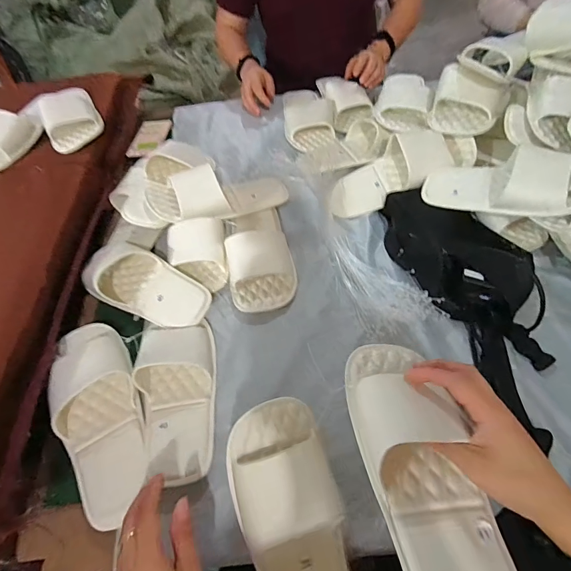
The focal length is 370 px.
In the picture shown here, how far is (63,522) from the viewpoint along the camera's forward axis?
0.421m

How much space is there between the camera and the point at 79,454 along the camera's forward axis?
0.445 meters

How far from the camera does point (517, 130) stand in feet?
1.969

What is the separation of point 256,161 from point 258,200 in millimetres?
167

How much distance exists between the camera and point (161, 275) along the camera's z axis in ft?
1.908

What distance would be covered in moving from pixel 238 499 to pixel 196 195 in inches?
17.77

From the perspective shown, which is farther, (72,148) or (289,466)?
(72,148)

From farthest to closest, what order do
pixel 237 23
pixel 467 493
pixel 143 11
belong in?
pixel 143 11 → pixel 237 23 → pixel 467 493

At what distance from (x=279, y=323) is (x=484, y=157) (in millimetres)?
509

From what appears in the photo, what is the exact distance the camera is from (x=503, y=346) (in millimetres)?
495

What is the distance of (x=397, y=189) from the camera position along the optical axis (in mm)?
672

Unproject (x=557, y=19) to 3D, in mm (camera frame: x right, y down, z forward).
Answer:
(437, -427, 601)

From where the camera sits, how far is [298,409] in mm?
398

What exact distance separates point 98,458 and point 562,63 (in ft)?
2.899

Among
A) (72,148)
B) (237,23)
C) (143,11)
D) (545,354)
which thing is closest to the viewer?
(545,354)

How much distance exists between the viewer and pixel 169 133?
34.88 inches

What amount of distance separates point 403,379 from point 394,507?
10.3cm

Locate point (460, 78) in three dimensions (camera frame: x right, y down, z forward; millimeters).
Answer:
(309, -366, 661)

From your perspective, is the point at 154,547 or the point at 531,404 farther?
the point at 531,404

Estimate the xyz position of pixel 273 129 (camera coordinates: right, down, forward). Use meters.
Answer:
(-0.029, -0.373, 0.894)

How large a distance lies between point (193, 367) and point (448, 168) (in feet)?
1.684

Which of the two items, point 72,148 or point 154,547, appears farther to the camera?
point 72,148

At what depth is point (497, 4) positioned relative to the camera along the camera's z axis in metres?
1.077
